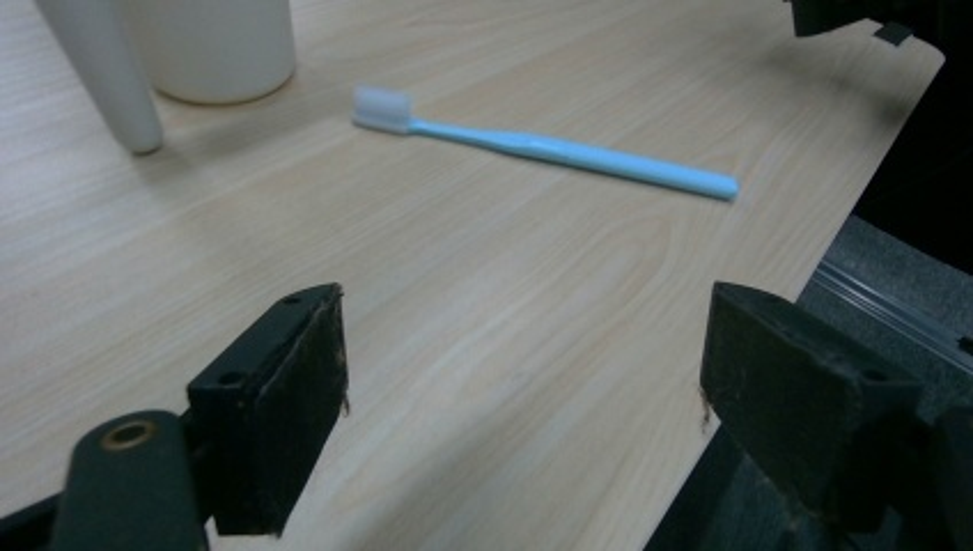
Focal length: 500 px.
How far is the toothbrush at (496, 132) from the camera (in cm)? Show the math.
Physical span: about 18.3 cm
Edges: (355, 104), (736, 180)
Apparent span = sqrt((736 - 355)^2 + (180 - 104)^2) = 389 px
Depth = focal length * physical span / apparent span = 500 * 18.3 / 389 = 23.5 cm
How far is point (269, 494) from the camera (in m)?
0.067
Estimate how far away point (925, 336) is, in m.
1.147
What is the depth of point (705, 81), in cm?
31.6
